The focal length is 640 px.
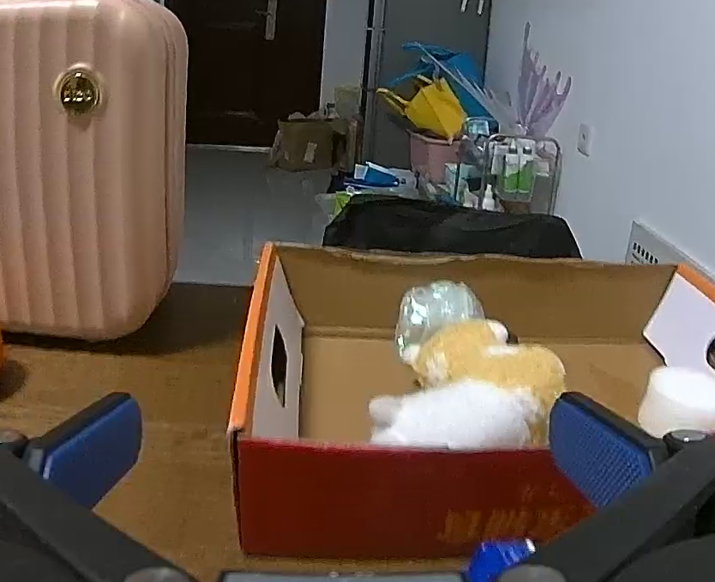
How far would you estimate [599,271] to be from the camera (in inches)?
18.29

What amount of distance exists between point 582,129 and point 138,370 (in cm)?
168.3

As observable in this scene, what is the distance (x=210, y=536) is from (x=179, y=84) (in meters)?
0.303

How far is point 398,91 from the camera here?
2.635 m

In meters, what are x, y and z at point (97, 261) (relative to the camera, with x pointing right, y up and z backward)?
(-0.164, 0.017, -0.382)

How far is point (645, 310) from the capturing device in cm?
48.1

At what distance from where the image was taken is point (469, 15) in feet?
8.925

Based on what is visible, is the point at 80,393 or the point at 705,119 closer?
the point at 80,393

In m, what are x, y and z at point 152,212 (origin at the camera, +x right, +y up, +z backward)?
(-0.132, 0.049, -0.396)

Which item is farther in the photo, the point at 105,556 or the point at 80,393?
the point at 80,393

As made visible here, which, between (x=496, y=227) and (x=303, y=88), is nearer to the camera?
(x=496, y=227)

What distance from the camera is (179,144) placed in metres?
0.448

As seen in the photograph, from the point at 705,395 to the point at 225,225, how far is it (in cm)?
281.9

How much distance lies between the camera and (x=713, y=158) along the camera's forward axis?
3.696 ft

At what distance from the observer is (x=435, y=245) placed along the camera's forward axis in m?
1.206

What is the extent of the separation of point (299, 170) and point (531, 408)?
3892 mm

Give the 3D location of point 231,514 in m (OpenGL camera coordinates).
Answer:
(-0.059, -0.108, -0.292)

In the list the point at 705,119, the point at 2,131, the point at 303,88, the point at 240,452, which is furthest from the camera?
the point at 303,88

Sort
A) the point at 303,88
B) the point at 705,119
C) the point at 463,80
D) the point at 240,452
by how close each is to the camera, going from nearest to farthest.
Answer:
the point at 240,452 < the point at 705,119 < the point at 463,80 < the point at 303,88

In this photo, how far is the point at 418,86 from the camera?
2606 millimetres

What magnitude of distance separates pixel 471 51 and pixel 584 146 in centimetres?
124.0

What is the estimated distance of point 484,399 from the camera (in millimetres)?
312

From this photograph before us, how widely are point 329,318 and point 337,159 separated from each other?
375.4cm
